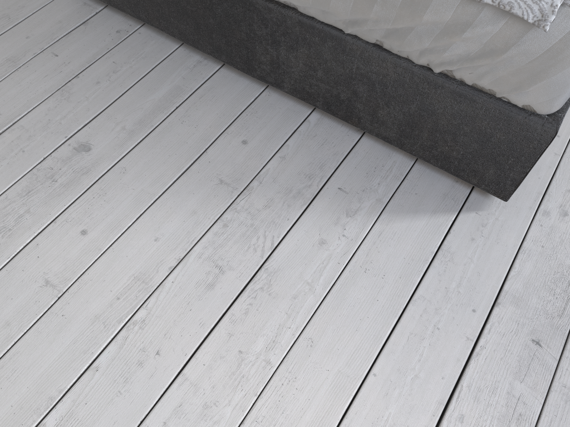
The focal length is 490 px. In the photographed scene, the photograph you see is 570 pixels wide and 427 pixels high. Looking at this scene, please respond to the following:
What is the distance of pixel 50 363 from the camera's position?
42.8 inches

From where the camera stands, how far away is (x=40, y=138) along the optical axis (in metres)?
1.43

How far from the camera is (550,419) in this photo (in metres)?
1.05

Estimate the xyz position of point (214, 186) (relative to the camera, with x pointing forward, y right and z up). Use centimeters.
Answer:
(136, -19, 7)

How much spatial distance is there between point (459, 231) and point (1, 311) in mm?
1141

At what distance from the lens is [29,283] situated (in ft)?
3.89

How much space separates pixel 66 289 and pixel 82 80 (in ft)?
2.35

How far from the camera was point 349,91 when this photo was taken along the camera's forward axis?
1.34 meters

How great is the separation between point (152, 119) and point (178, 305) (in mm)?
604

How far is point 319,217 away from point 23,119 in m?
0.93

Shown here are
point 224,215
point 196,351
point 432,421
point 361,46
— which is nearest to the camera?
point 432,421

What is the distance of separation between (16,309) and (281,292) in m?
0.62

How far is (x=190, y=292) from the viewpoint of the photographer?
1187 mm

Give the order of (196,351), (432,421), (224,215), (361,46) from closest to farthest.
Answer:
(432,421), (196,351), (361,46), (224,215)

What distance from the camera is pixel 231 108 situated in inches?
59.4

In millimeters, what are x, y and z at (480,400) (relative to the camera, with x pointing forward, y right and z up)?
(1069, 422, -409)

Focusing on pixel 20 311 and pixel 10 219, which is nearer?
pixel 20 311

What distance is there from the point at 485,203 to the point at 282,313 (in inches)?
25.2

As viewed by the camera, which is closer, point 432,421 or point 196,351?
point 432,421

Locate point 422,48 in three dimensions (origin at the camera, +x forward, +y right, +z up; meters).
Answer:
(1.10, 0.31, 0.37)

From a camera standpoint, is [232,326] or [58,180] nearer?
[232,326]

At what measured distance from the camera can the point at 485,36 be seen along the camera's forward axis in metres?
1.02

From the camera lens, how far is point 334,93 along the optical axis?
1.38 meters
